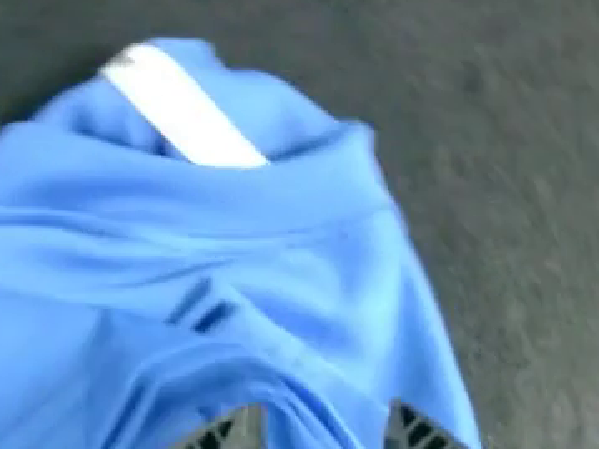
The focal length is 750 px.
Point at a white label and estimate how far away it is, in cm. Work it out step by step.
Position in the image: (185, 103)
Edge pixels: (163, 136), (207, 93)
Size in the image = √((207 − 163)² + (136 − 93)²) = 62 px
Actual size ≈ 1.5 cm
Depth = focal length × actual size ÷ size in the image = 750 × 1.5 ÷ 62 = 18.1 cm
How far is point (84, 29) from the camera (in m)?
0.189
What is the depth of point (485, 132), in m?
0.186
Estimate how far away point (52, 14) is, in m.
0.189
